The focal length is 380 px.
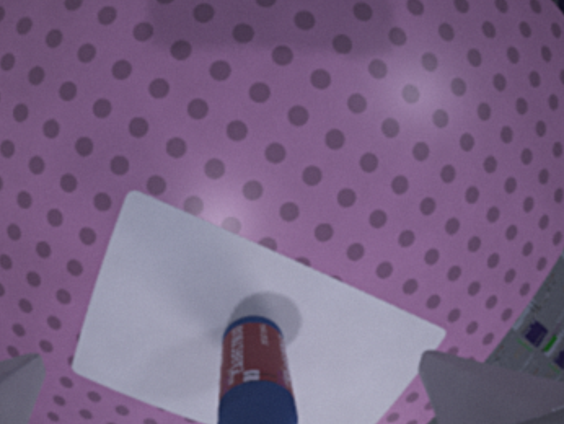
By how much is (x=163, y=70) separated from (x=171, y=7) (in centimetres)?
6.3

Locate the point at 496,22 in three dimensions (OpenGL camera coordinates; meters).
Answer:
(0.244, 0.215, -0.344)

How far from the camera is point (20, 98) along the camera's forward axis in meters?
0.31

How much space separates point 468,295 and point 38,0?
1.917 ft

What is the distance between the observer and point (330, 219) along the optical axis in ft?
1.24

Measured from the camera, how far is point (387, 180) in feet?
1.23

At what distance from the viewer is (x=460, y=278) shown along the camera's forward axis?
415 mm

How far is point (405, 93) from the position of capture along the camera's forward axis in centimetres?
35.4

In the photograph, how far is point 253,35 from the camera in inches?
12.79

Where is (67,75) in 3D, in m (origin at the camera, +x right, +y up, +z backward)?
(-0.203, 0.138, -0.310)

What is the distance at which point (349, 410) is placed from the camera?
1.468ft

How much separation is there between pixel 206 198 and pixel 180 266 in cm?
7.7

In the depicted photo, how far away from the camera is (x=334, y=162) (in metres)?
0.36
